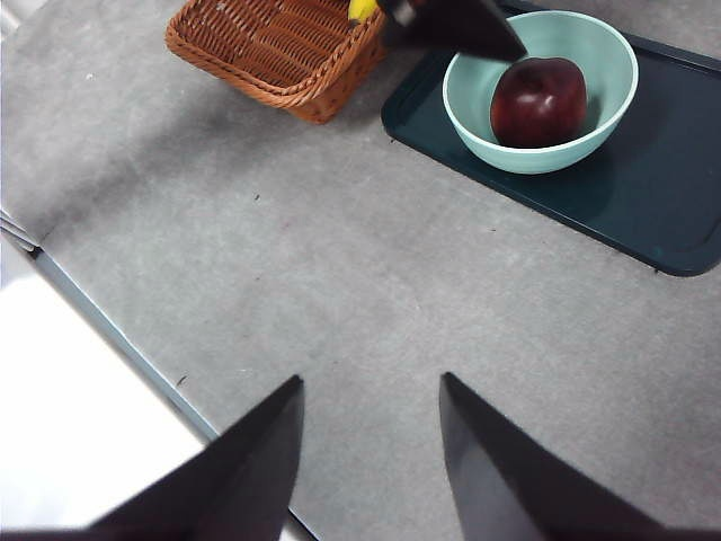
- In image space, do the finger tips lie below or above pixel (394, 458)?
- above
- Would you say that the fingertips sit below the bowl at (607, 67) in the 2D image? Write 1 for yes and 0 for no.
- 1
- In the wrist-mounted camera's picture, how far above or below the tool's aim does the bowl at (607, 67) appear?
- up: 75 mm
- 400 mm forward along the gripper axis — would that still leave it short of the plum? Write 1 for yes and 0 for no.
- 0
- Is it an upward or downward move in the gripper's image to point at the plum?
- up
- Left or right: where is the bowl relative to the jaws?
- right
